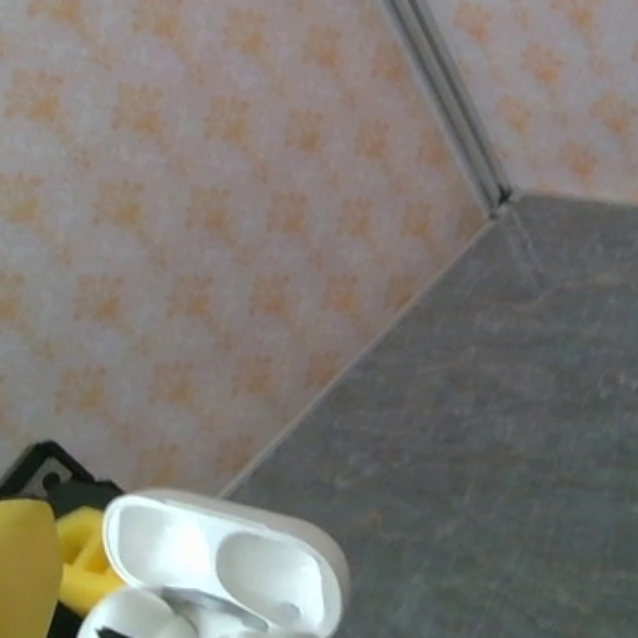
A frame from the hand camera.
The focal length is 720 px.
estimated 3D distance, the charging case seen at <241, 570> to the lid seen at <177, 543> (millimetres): 16
